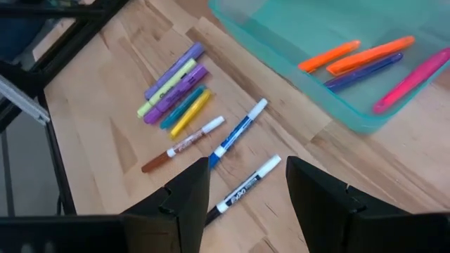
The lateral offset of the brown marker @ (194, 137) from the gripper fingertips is 5.6 centimetres to the left.
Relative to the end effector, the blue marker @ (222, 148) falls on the left.
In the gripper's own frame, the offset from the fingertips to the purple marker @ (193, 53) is 6.6 centimetres to the left, 3.8 centimetres up and 26.7 centimetres forward.
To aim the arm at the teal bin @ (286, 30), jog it 6.7 centimetres to the right and 7.0 centimetres up.
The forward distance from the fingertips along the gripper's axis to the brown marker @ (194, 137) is 17.9 centimetres.
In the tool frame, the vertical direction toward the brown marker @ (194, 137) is down.
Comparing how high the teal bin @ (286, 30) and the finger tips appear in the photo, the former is higher.
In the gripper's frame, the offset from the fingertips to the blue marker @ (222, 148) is 1.9 centimetres to the left, 6.6 centimetres down and 15.3 centimetres forward.
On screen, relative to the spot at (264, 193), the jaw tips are higher.
